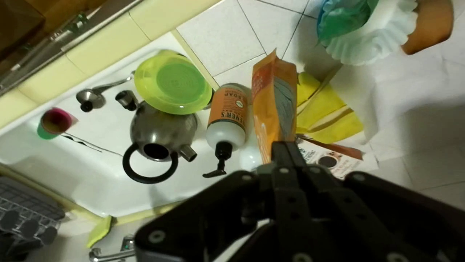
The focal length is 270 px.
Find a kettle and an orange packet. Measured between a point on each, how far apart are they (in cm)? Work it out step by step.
Kettle: pixel (162, 132), depth ≈ 70.1 cm
Orange packet: pixel (275, 72), depth ≈ 19.4 cm
Offset across the image ≈ 22.4 cm
Depth offset = 70.1 - 19.4 = 50.7 cm
Distance = sqrt(offset across the image^2 + depth offset^2) = sqrt(22.4^2 + 50.7^2) = 55.4 cm
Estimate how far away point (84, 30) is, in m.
0.465
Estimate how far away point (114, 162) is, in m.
1.005
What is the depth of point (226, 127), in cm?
42.8
